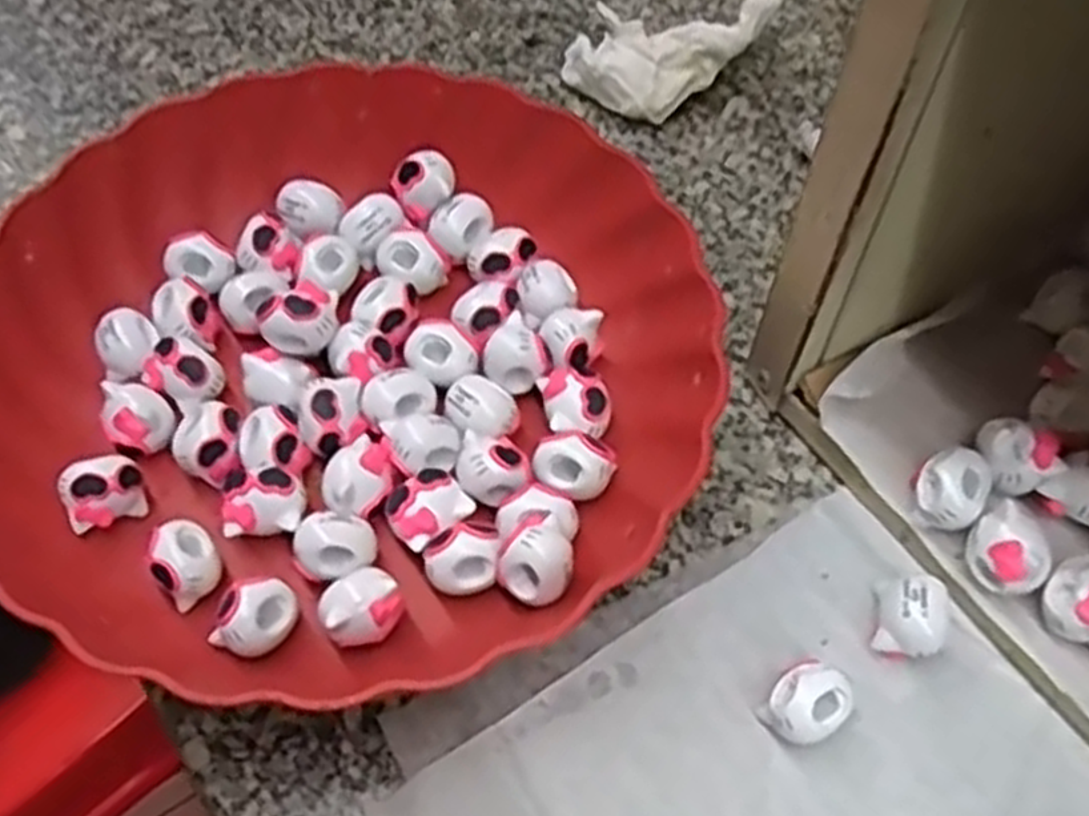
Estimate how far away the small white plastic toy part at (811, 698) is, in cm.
31.0
